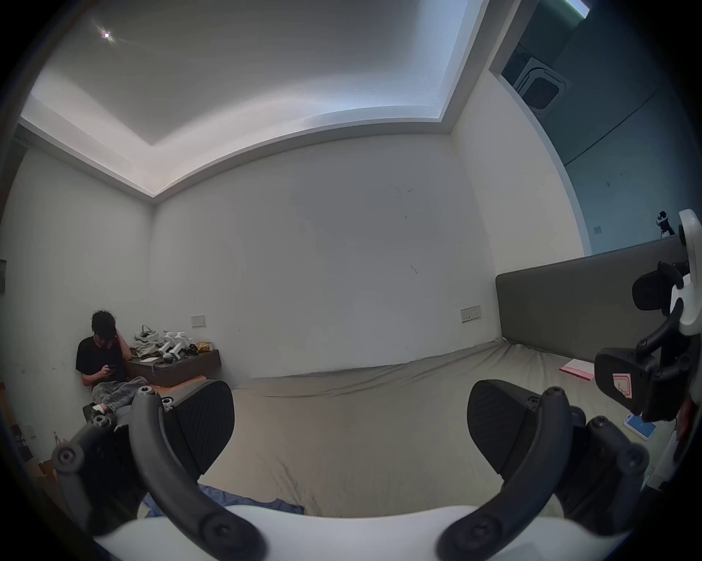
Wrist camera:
Work out how much farther point (193, 302) lies from the camera than point (530, 324) does.
A: 1.0 meters
B: 0.5 meters
C: 0.7 meters
-> B
What is the range offset of point (223, 186) behind point (407, 455)?
A: 0.5 meters
B: 1.1 meters
-> B
Point (514, 323) — depth?
A: 1.1 meters
B: 0.8 meters
C: 1.6 meters
-> A
Distance between point (193, 302) and point (514, 323) please
A: 14.5 meters
B: 8.1 meters
C: 2.5 meters
D: 4.5 meters
-> C
Depth estimate for point (331, 144), please.
A: 0.2 meters
B: 1.5 meters
C: 0.4 meters
D: 0.8 meters
-> B
Quick check: how far is point (229, 278) from point (331, 144)?
A: 0.1 meters
B: 0.6 meters
C: 1.4 meters
D: 0.3 meters
-> C
